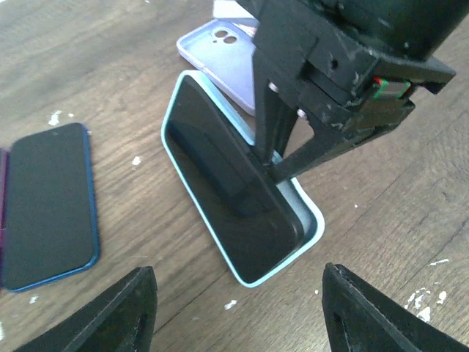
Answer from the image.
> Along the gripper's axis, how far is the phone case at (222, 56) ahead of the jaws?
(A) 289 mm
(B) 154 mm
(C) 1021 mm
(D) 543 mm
A
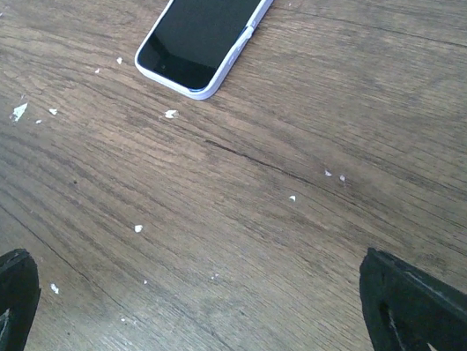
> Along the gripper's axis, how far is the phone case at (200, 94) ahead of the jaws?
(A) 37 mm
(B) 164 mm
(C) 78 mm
B
